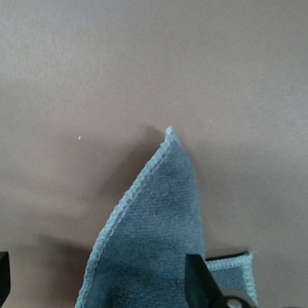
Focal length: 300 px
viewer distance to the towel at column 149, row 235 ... 6 inches.
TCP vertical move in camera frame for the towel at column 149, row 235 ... Up.
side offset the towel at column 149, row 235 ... Right 1 inch.
